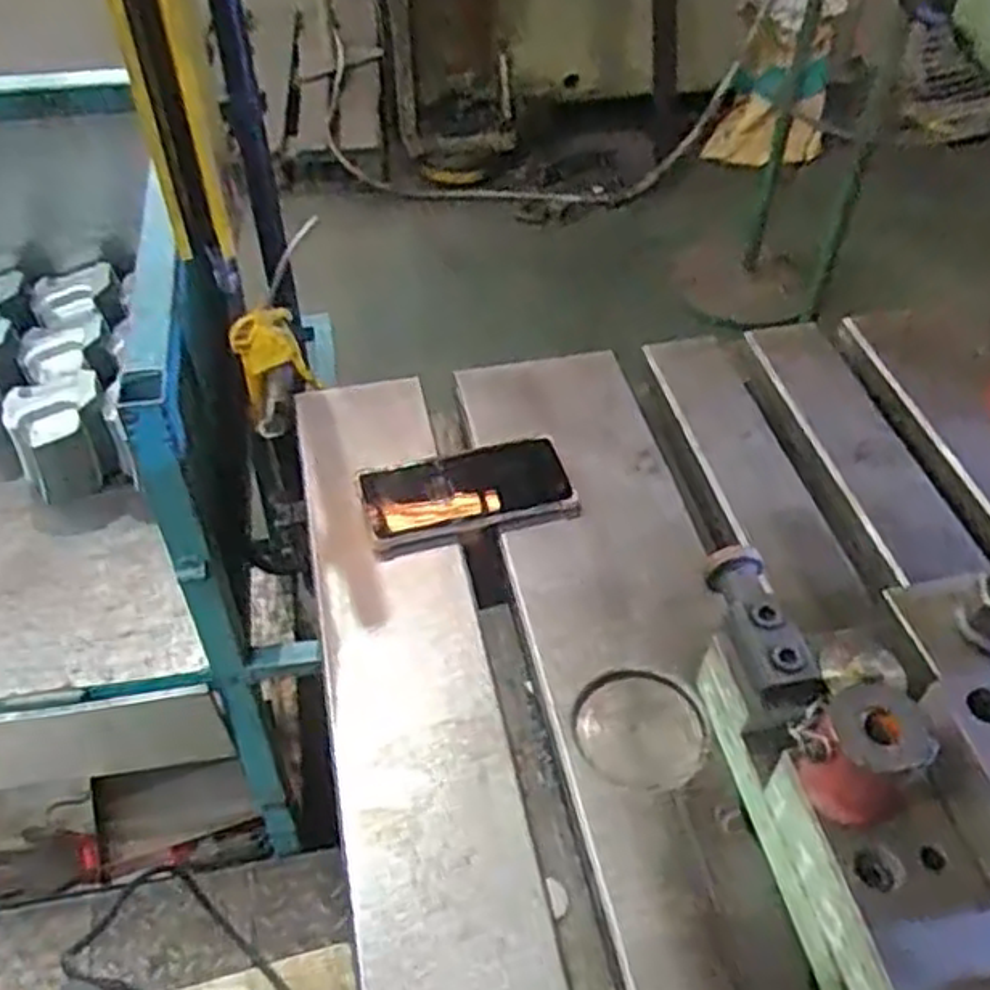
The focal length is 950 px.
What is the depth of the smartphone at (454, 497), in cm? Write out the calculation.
Edges: (365, 516), (564, 468)
Actual size parallel to the image plane ~ 16.2 cm
Apparent size = sqrt((564 - 365)**2 + (516 - 468)**2) = 205 px
Depth = focal length * actual size / apparent size = 950 * 16.2 / 205 = 75.1 cm
